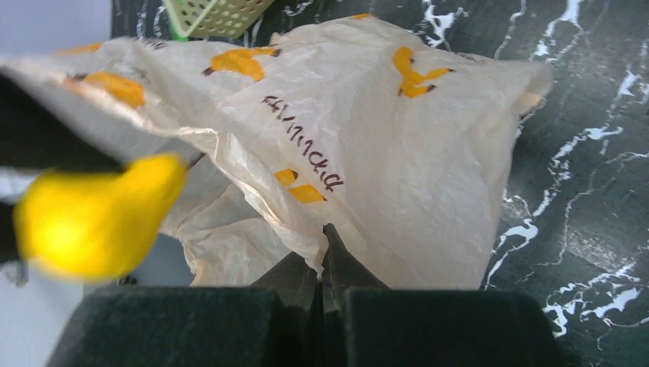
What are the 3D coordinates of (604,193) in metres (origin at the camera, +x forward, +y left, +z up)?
(0.268, -0.229, -0.006)

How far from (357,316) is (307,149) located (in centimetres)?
14.2

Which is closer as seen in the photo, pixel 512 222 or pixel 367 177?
pixel 367 177

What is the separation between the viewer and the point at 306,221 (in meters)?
0.117

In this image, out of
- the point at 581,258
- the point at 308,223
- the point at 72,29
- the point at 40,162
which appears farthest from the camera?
the point at 72,29

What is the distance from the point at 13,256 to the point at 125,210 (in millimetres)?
78

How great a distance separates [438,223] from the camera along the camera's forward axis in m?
0.184

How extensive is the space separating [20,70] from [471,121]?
0.267 meters

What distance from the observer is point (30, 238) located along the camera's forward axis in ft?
0.603

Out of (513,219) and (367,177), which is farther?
(513,219)

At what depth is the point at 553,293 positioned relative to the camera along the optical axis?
0.302 m

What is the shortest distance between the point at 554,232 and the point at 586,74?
0.134 m

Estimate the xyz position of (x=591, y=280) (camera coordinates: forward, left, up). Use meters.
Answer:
(0.284, -0.231, -0.082)

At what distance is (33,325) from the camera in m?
1.577

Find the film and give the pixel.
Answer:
[367,138]

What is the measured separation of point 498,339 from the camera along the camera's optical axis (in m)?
0.031

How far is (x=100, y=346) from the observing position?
3.1cm

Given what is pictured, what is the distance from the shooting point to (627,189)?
0.260 m
